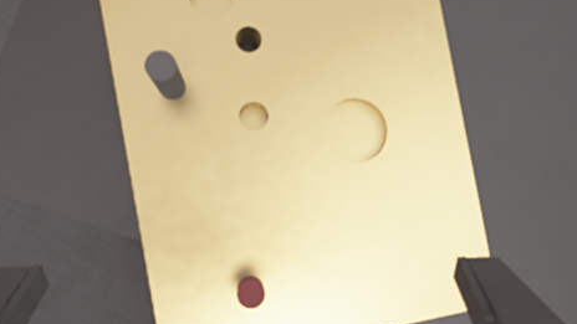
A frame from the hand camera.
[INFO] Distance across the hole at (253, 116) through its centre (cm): 1.5
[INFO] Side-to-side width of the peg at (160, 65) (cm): 1.4
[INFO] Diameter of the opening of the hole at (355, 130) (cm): 3.5
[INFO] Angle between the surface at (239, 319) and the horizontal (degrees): 0
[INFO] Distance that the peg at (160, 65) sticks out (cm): 3.6
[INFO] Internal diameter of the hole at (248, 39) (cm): 1.4
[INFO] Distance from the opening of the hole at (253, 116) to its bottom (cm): 1.5
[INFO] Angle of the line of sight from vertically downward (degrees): 8
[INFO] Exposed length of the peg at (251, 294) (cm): 1.5
